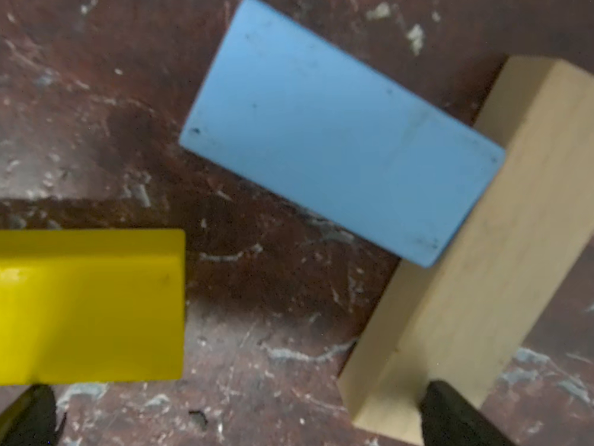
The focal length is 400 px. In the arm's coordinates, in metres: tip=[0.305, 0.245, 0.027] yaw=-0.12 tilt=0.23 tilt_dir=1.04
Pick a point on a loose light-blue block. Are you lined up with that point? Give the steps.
Loose light-blue block: pixel (343, 131)
Going straight down, the gripper lands at: (235, 358)
Error right in the picture ≈ 0.019 m
Error up in the picture ≈ 0.061 m
Picture right, in the arm's axes = (cos(yaw), sin(yaw)) = (cos(-0.12), sin(-0.12)) = (0.993, -0.120)
Picture up, in the arm's axes = (-sin(yaw), cos(yaw)) = (0.120, 0.993)
Move = error right × picture right + error up × picture up = 0.019 × (0.993, -0.120) + 0.061 × (0.120, 0.993) = (0.026, 0.058) m
Goal = tip + move = (0.305, 0.245) + (0.026, 0.058) = (0.331, 0.303) m
Distance to move = √(0.026² + 0.058²) = 0.064 m
Lined up (within 0.02 m)? 0.064 ≥ 0.02, so no
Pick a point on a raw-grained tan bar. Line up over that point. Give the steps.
Raw-grained tan bar: pixel (502, 241)
Going straight down, the gripper lands at: (235, 358)
Error right in the picture ≈ 0.058 m
Error up in the picture ≈ 0.037 m
Picture right, in the arm's axes = (cos(yaw), sin(yaw)) = (cos(-0.12), sin(-0.12)) = (0.993, -0.120)
Picture up, in the arm's axes = (-sin(yaw), cos(yaw)) = (0.120, 0.993)
Move = error right × picture right + error up × picture up = 0.058 × (0.993, -0.120) + 0.037 × (0.120, 0.993) = (0.062, 0.030) m
Goal = tip + move = (0.305, 0.245) + (0.062, 0.030) = (0.367, 0.275) m
Distance to move = √(0.062² + 0.030²) = 0.069 m
Lined up before moving (within 0.02 m)? 0.069 ≥ 0.02, so no
